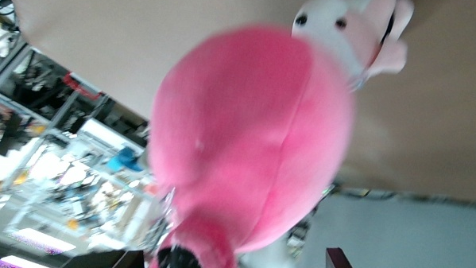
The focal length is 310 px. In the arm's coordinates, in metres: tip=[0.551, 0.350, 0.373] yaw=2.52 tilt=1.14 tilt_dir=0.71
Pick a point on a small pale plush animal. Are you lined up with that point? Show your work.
Small pale plush animal: at (354, 30)
Going straight down, the gripper lands: above the picture
Gap right in the picture ≈ 0.007 m
Gap up in the picture ≈ -0.081 m
Picture right, in the arm's axes = (cos(yaw), sin(yaw)) = (cos(2.52), sin(2.52)) = (-0.813, 0.582)
Picture up, in the arm's axes = (-sin(yaw), cos(yaw)) = (-0.582, -0.813)
Move = gap right × picture right + gap up × picture up = 0.007 × (-0.813, 0.582) + (-0.081) × (-0.582, -0.813) = (0.041, 0.070) m
New position = tip + move = (0.551, 0.350) + (0.041, 0.070) = (0.592, 0.420) m
Length of the move = √(0.041² + 0.070²) = 0.081 m
Lined up (within 0.02 m)? 0.081 ≥ 0.02, so no
